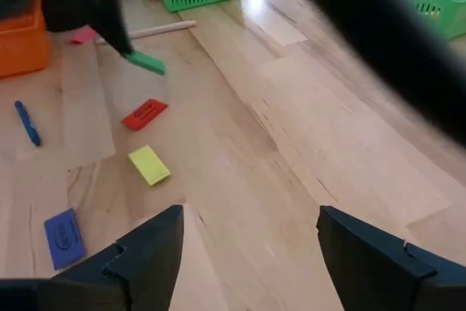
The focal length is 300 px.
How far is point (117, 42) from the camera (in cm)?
29.7
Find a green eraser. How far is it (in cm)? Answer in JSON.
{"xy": [140, 60], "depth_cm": 36.1}
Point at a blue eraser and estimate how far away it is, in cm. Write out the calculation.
Pixel: (61, 228)
Endpoints: (48, 243), (79, 234)
Size in the image = sqrt((79 - 48)**2 + (243 - 234)**2) = 32 px
Real size ~ 2.3 cm
Distance from the camera = focal length * real size / size in the image = 300 * 2.3 / 32 = 21.6 cm
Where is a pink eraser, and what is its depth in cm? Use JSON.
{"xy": [81, 33], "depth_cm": 44.6}
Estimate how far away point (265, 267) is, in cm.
19.8
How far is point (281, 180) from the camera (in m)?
0.25
